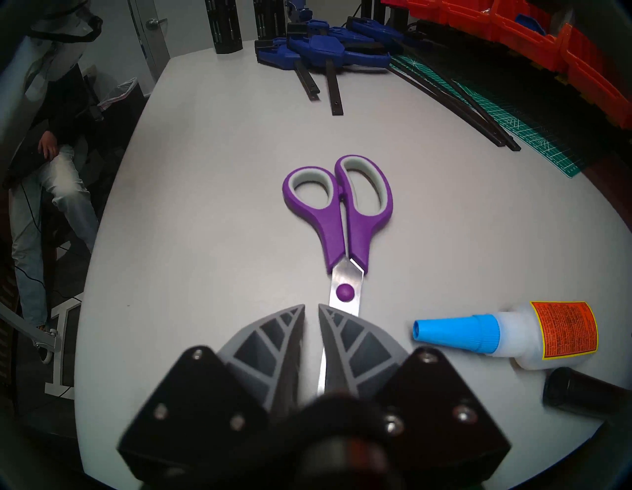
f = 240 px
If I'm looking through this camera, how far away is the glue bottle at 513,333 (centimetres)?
Around 9.4 cm.

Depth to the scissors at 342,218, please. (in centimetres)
About 16.7 cm from the camera.

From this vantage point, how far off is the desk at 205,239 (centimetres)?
It's roughly 16.2 cm from the lens.

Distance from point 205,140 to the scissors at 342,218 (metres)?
0.181 m

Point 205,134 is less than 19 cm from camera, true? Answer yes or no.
No.

